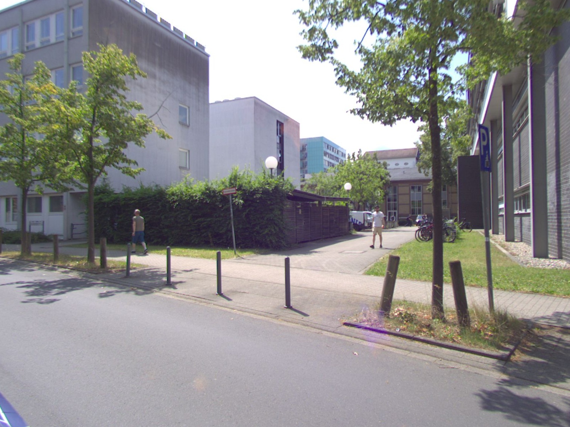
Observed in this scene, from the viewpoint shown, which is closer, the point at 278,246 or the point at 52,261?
the point at 52,261

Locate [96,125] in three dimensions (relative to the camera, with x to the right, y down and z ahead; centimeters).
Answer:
(-596, -271, 1202)

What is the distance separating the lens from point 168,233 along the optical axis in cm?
1809

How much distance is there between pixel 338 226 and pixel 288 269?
1568 cm

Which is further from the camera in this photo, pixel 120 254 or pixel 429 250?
pixel 120 254

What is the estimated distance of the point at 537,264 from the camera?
394 inches

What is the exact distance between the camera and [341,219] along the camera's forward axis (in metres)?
27.4

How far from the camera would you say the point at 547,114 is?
1143 cm

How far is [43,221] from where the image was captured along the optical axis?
2520 cm

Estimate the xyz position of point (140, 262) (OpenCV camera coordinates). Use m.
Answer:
(-4.69, 1.55, 12.38)

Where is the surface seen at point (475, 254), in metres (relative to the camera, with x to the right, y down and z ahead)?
(6.23, 1.31, 12.31)

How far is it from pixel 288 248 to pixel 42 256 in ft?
31.8

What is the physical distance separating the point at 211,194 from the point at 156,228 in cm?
361

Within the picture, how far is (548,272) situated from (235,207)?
11.1m

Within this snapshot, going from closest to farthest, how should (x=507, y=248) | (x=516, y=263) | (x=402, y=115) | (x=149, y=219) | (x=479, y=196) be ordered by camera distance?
(x=402, y=115), (x=516, y=263), (x=507, y=248), (x=149, y=219), (x=479, y=196)

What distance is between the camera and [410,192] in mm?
66562

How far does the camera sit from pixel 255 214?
16100mm

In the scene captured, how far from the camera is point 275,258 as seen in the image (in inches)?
505

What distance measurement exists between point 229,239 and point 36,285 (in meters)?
8.79

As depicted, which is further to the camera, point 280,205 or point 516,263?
point 280,205

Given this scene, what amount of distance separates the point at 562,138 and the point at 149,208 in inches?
656

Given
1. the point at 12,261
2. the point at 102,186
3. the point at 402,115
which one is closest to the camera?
the point at 402,115

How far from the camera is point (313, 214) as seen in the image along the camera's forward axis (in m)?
21.1
